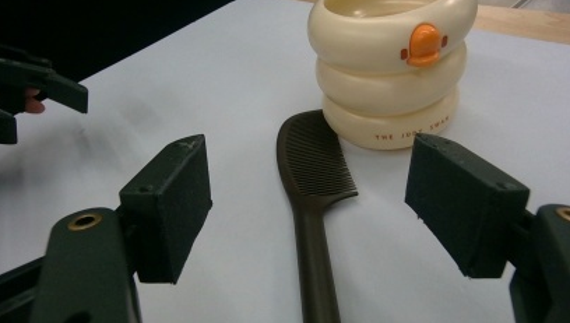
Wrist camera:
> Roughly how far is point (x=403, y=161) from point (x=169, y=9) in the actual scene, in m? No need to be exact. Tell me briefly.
About 0.56 meters apart.
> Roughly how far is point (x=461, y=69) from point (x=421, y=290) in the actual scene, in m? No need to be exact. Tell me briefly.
About 0.14 meters apart.
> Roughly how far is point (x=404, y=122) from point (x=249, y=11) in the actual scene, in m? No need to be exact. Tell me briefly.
About 0.40 meters apart.
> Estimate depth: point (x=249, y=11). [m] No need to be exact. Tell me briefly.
It's roughly 0.51 meters from the lens.
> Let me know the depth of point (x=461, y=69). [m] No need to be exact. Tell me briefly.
Estimated at 0.19 meters.
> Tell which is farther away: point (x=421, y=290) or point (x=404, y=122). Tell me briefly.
Point (x=404, y=122).
